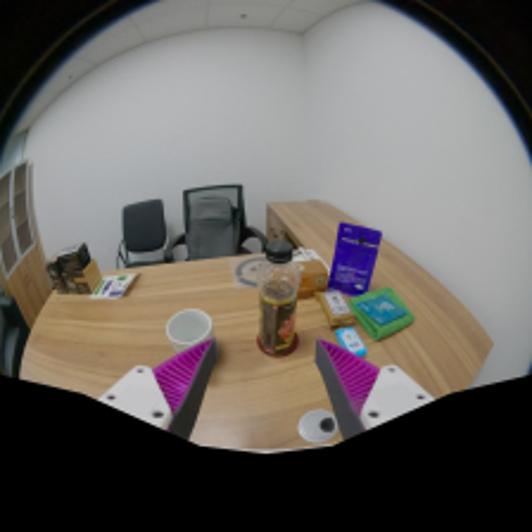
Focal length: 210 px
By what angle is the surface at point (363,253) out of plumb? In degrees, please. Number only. 9
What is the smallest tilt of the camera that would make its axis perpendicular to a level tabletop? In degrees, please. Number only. 59
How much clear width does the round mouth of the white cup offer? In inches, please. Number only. 3
